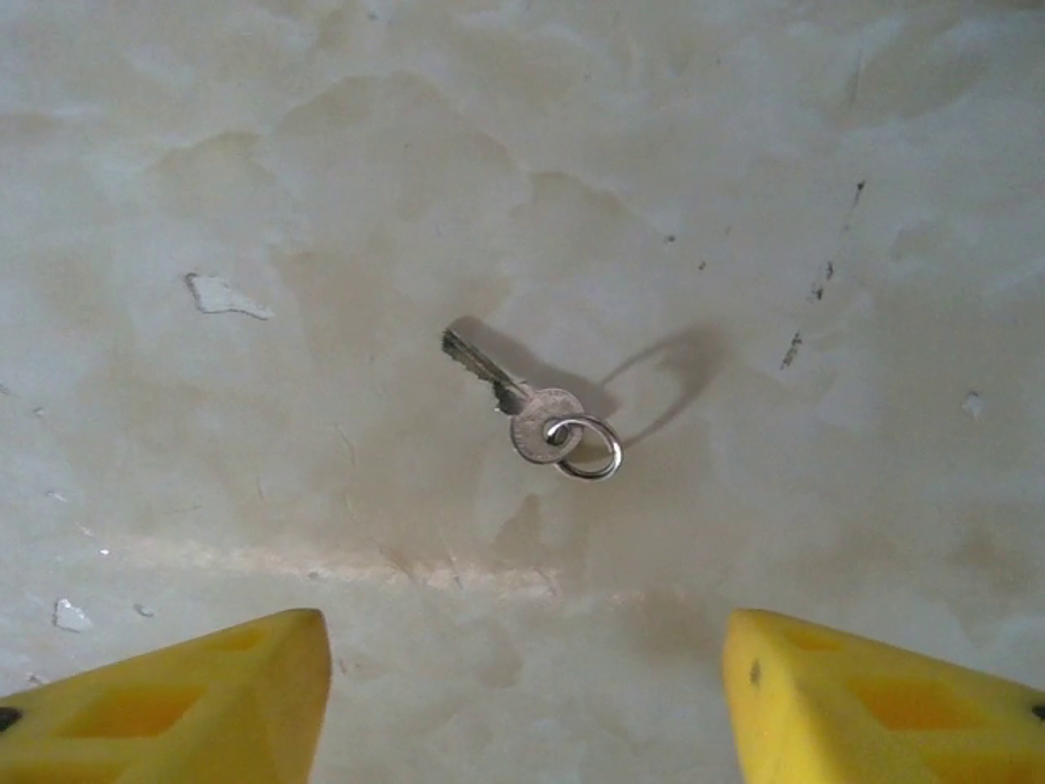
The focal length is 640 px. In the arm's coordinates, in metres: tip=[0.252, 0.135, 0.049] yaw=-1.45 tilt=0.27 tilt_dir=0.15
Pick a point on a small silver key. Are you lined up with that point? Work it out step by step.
Small silver key: pixel (520, 402)
Where the gripper would land: (526, 532)
Gap right in the image ≈ -0.001 m
Gap up in the image ≈ 0.027 m
Image right, in the arm's axes = (cos(yaw), sin(yaw)) = (cos(-1.45), sin(-1.45)) = (0.121, -0.993)
Image up, in the arm's axes = (-sin(yaw), cos(yaw)) = (0.993, 0.121)
Move = gap right × image right + gap up × image up = -0.001 × (0.121, -0.993) + 0.027 × (0.993, 0.121) = (0.027, 0.004) m
New position = tip + move = (0.252, 0.135) + (0.027, 0.004) = (0.279, 0.139) m
Distance to move = √(0.027² + 0.004²) = 0.027 m
Lined up (within 0.02 m)? 0.027 ≥ 0.02, so no
